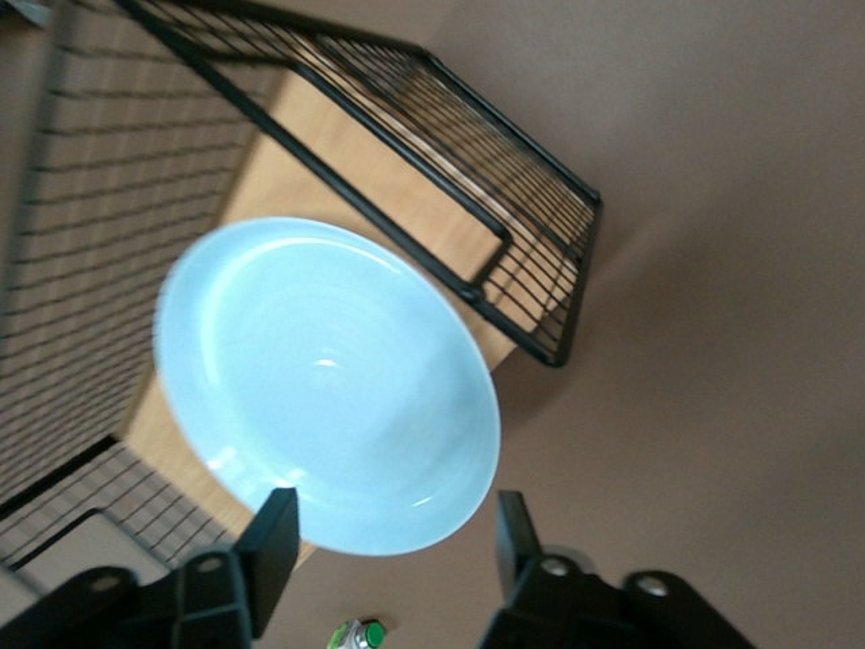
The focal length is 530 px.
Counting only the direction the gripper points, the plate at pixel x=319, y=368 is ahead of the jaw tips by 10.8 cm.
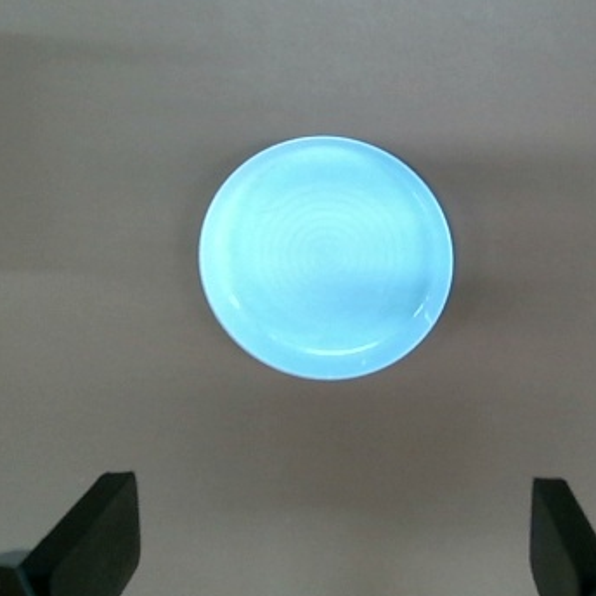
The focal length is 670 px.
Counting only the direction the gripper points, the plate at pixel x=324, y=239 is ahead of the jaw tips by 35.1 cm.
